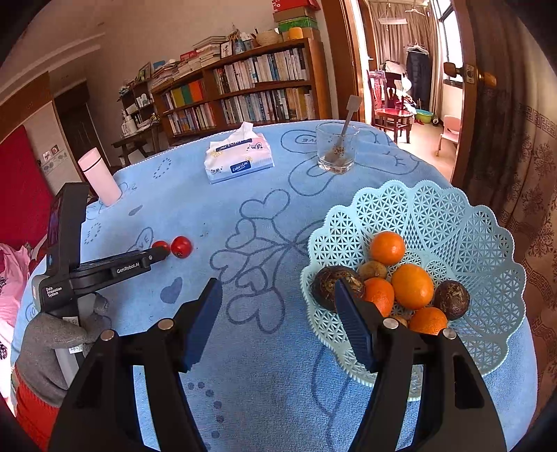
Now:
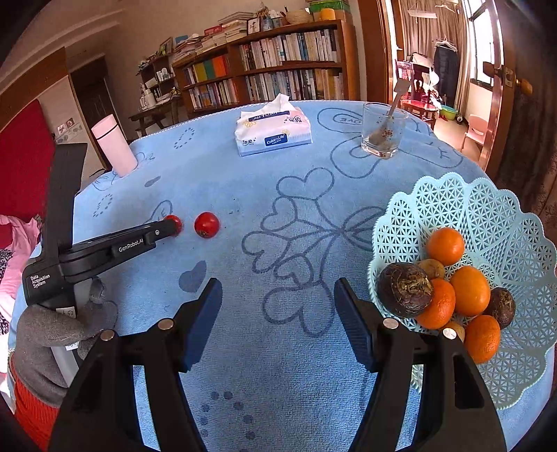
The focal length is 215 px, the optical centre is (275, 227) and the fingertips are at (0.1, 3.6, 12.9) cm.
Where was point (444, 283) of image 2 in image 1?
[378, 281]
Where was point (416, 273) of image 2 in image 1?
[342, 273]
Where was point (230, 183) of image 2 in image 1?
[201, 209]
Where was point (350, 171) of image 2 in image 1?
[305, 190]
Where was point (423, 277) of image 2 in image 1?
[348, 276]
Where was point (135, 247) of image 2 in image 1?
[132, 270]
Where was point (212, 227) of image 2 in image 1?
[186, 249]
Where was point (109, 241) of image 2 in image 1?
[110, 263]
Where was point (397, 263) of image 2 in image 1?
[331, 267]
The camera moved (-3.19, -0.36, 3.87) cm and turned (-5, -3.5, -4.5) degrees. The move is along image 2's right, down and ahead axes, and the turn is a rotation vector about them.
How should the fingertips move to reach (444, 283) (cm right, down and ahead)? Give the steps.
Same point in image 1: (378, 281)
Lens distortion: too large to triangulate
Depth by eye ≈ 11.8 cm
Right of the camera ≈ 12.4 cm
Down from the camera ≈ 4.1 cm
From the fingertips = (right, down, depth) − fingertips = (12.4, 4.1, 11.8) − (0.1, 3.6, 12.9) = (12.3, 0.5, -1.1) cm
Between the fingers? no
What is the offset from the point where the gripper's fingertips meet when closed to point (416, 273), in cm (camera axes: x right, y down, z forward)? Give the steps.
Same point in image 1: (342, 273)
Lens distortion: too large to triangulate
Depth by eye ≈ 11.3 cm
Right of the camera ≈ 9.0 cm
Down from the camera ≈ 2.9 cm
From the fingertips = (right, down, depth) − fingertips = (9.0, 2.9, 11.3) − (0.1, 3.6, 12.9) = (8.9, -0.7, -1.6) cm
Between the fingers? no
